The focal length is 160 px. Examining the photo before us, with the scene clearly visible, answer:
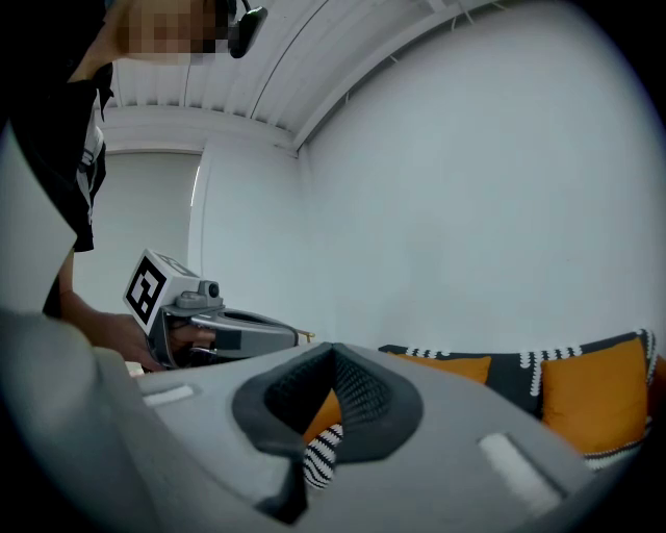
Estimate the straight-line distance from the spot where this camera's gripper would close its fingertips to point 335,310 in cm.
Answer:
125.8

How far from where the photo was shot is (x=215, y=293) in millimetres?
169

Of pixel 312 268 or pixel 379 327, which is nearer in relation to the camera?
pixel 379 327

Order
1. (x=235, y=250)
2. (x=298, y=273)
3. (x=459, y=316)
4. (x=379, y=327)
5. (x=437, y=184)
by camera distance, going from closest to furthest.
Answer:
(x=459, y=316) < (x=437, y=184) < (x=379, y=327) < (x=235, y=250) < (x=298, y=273)

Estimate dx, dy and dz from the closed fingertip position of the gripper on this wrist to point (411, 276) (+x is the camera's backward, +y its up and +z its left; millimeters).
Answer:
(-735, -12, -453)

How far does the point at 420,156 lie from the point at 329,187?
2.815 feet

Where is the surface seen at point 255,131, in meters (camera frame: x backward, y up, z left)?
(-1.348, 1.505, 0.879)

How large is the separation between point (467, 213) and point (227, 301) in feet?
5.177

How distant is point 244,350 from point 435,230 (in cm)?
91.0

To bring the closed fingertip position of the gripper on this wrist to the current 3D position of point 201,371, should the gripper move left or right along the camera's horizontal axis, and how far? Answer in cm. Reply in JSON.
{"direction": "left", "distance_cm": 4.9}

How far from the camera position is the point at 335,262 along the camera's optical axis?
1.315 metres

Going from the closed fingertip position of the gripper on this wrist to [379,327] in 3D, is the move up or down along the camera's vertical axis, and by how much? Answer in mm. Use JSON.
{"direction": "down", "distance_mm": 369}

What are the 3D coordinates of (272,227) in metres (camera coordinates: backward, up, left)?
(-1.335, 0.337, 0.550)

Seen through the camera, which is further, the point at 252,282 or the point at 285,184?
the point at 285,184

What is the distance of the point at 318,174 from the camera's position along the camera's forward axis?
1.539 metres

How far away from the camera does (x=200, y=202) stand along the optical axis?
3.310 ft

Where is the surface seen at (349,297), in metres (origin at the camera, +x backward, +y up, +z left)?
(-1.207, -0.252, -0.123)

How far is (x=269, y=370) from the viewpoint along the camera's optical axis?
63mm

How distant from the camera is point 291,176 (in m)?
1.567

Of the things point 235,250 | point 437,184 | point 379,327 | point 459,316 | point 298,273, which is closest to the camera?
point 459,316

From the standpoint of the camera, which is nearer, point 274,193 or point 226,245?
point 226,245

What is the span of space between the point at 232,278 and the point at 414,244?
1.271 metres

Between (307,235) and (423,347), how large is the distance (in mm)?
1319

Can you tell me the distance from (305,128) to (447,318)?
87.35 inches

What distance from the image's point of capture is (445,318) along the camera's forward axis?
68.1 cm

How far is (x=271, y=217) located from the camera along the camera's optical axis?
134.6cm

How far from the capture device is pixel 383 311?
38.50 inches
